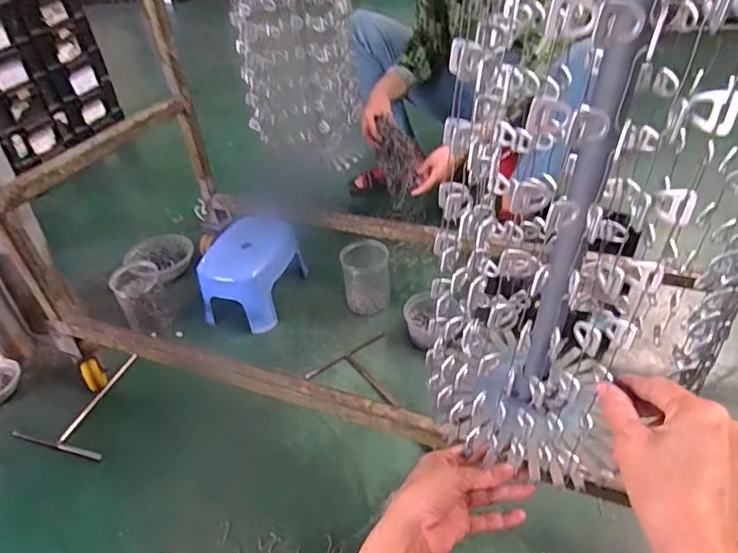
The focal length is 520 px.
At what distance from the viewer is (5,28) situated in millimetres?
1650

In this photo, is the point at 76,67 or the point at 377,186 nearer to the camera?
the point at 377,186

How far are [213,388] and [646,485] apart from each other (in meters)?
0.827

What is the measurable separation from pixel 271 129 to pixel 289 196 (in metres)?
0.717

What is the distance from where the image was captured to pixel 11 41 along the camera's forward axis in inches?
65.86

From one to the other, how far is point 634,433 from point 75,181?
75.94 inches

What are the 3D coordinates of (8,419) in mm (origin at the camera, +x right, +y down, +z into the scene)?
(-697, 277, 996)

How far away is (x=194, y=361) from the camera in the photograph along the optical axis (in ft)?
2.795

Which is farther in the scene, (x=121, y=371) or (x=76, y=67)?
(x=76, y=67)

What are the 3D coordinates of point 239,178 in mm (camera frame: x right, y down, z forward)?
(-453, -343, 1806)

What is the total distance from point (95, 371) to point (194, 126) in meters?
0.586

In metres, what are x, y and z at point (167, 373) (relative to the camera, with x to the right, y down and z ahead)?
(-0.403, 0.195, 1.030)

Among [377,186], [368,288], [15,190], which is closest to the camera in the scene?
[15,190]

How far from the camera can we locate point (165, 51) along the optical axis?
109.1 centimetres

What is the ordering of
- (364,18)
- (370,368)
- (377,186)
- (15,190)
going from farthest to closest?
1. (377,186)
2. (364,18)
3. (370,368)
4. (15,190)

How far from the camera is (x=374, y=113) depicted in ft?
4.203

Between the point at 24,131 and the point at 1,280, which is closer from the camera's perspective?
the point at 1,280

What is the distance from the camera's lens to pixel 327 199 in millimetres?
1751

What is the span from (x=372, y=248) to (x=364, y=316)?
16.0 cm

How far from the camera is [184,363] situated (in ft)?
2.850

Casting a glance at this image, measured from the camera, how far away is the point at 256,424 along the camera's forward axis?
91.2 cm

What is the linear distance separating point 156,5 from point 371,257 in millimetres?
672

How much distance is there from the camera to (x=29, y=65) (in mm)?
1705
